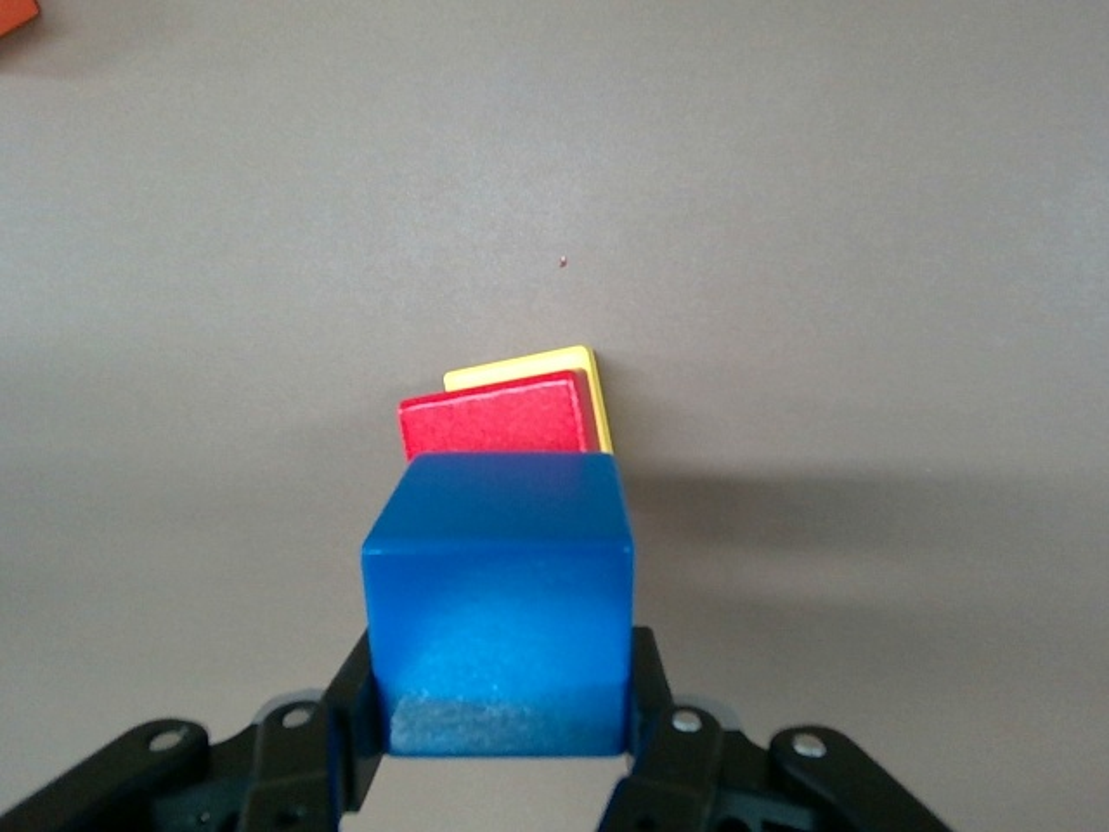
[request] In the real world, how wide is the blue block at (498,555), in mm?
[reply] 50 millimetres
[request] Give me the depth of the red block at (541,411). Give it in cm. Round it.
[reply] 18 centimetres
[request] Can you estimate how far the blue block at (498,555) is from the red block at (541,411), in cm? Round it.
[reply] 6 centimetres
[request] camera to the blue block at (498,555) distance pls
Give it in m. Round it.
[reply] 0.12 metres
